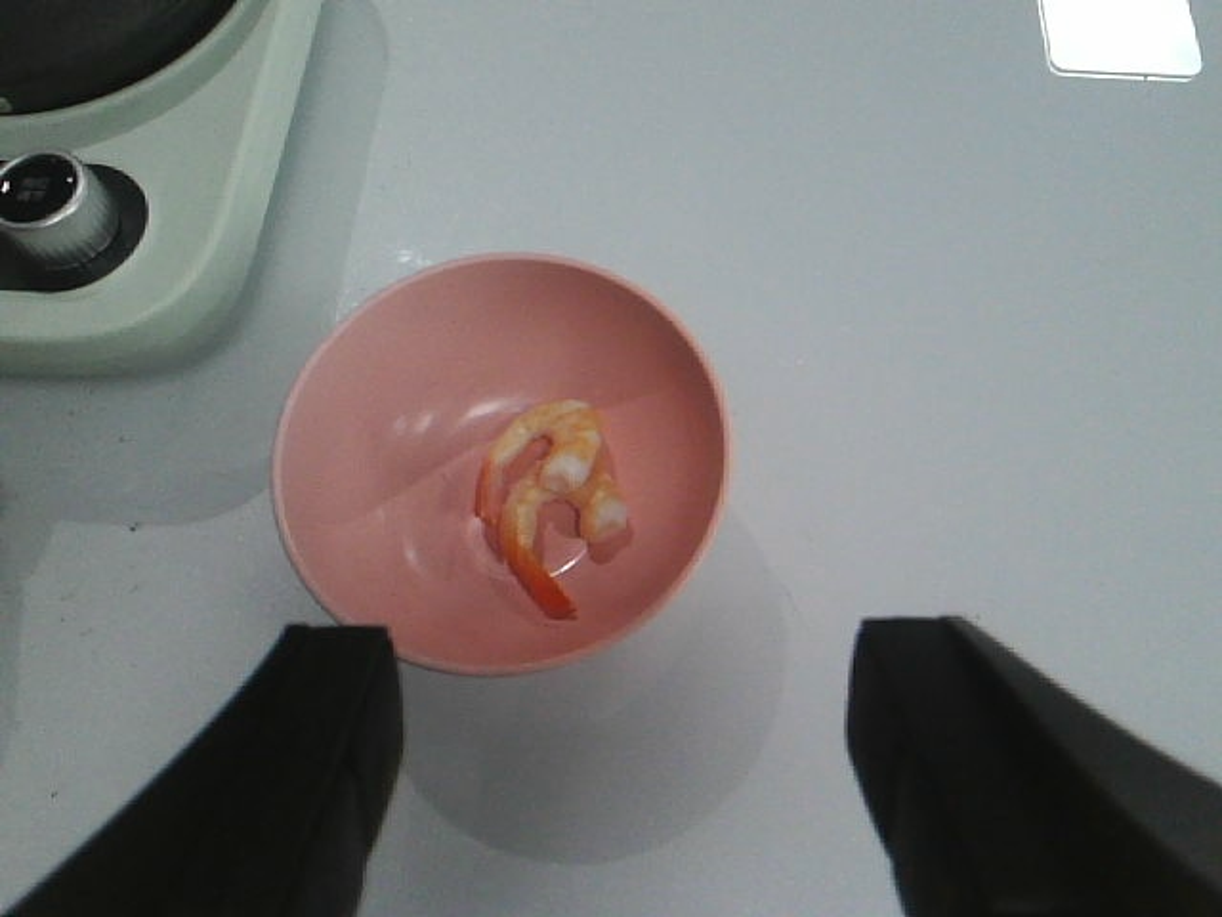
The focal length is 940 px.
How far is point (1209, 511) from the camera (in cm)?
33.3
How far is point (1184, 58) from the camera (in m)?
0.430
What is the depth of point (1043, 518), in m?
0.332
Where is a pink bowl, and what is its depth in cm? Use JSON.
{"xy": [405, 396], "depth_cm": 32.0}
